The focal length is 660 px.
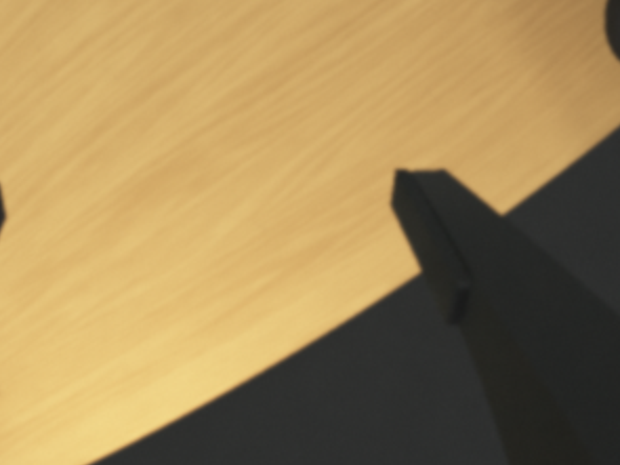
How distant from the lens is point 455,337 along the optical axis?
1753mm

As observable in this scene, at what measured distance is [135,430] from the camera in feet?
1.916

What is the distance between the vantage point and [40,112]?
15.73 inches

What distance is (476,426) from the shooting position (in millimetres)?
2001

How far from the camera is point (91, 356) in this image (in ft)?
1.721

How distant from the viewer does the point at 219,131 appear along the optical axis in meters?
0.427

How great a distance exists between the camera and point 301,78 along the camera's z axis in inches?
16.37

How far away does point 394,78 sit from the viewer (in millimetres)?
426
